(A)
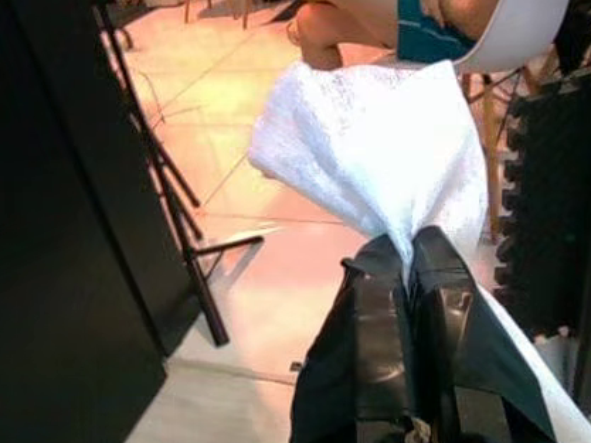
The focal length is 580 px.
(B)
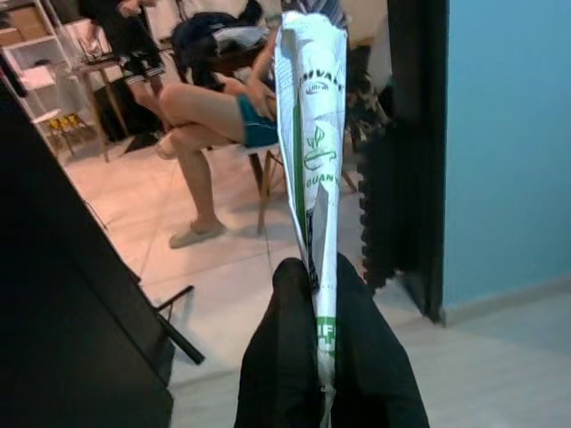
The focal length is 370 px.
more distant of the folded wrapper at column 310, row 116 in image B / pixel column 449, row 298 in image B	Pixel column 449, row 298 in image B
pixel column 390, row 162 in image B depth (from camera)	89.2 cm
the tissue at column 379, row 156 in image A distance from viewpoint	10.6 cm
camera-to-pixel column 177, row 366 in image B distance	108.6 cm
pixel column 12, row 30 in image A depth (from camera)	79.9 cm
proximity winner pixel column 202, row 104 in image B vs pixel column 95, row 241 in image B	Pixel column 95, row 241 in image B
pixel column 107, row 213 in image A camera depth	99.4 cm
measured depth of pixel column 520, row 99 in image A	74.5 cm
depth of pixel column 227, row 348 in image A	122.6 cm
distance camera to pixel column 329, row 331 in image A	7.7 cm
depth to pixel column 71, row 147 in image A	91.3 cm
